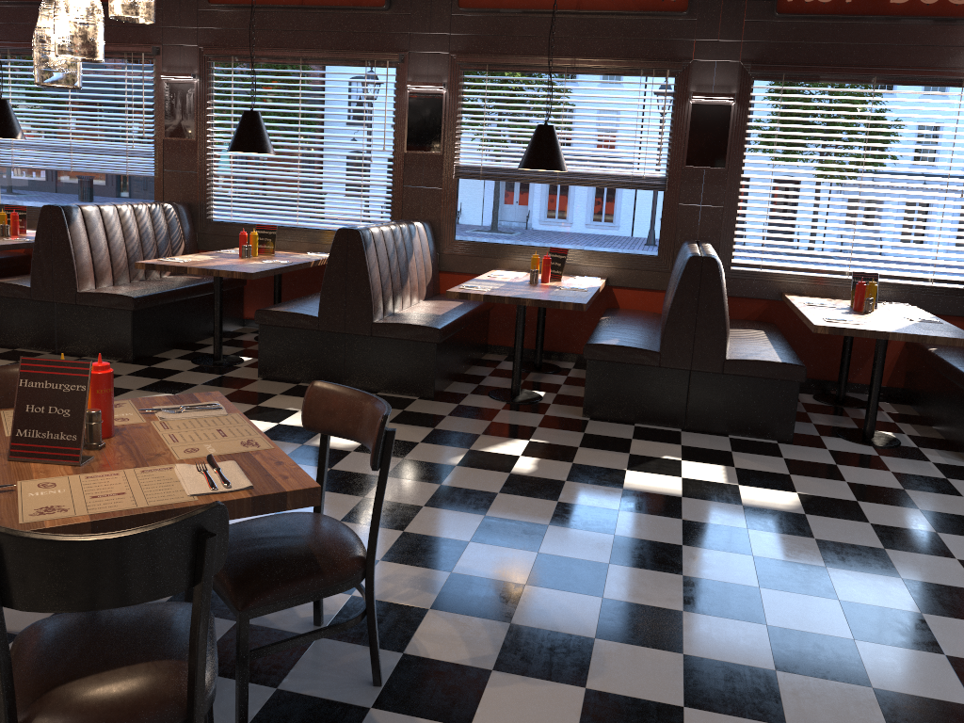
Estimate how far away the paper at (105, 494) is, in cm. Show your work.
Opposite edges: (18, 503), (181, 482)
Real span ~ 38.8 cm
Span in the image = sqrt((181 - 18)**2 + (503 - 482)**2) = 164 px
Focal length ~ 830 px
Distance from the camera = focal length * real span / span in the image = 830 * 38.8 / 164 = 196.4 cm
